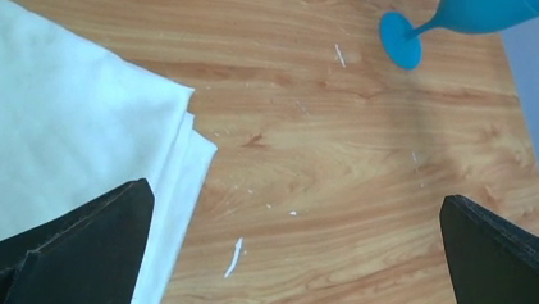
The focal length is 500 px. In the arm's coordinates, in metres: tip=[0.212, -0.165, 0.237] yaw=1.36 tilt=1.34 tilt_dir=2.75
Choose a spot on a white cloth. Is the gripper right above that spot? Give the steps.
White cloth: at (40, 121)
Going straight down, the gripper lands at: (78, 276)
Error right in the image ~ -0.045 m
Error up in the image ~ 0.090 m
Image right, in the arm's axes = (cos(yaw), sin(yaw)) = (cos(1.36), sin(1.36)) = (0.209, 0.978)
Image up, in the arm's axes = (-sin(yaw), cos(yaw)) = (-0.978, 0.209)
Move = error right * image right + error up * image up = -0.045 * (0.209, 0.978) + 0.090 * (-0.978, 0.209) = (-0.097, -0.025) m
Target = tip + move = (0.212, -0.165) + (-0.097, -0.025) = (0.115, -0.190) m
Length of the move = sqrt((-0.097)**2 + (-0.025)**2) = 0.100 m
Lined up (within 0.02 m)? 0.100 >= 0.02, so no
